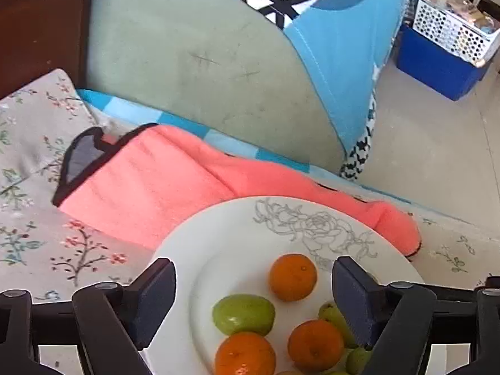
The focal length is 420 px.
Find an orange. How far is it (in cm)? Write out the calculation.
Location: (294, 275)
Edges: (268, 277), (316, 277)
Span in pixels = 316 - 268 = 48 px
Real span ≈ 3.1 cm
Distance = focal length · real span / span in pixels = 420 · 3.1 / 48 = 27.1 cm
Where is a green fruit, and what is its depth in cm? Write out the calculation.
Location: (235, 313)
Edges: (212, 314), (274, 315)
Span in pixels = √((274 - 212)² + (315 - 314)²) = 62 px
Real span ≈ 3.6 cm
Distance = focal length · real span / span in pixels = 420 · 3.6 / 62 = 24.4 cm
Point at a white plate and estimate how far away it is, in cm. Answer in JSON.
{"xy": [222, 252], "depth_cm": 28.5}
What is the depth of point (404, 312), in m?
0.088
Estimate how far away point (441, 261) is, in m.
0.351
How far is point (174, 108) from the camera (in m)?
0.460
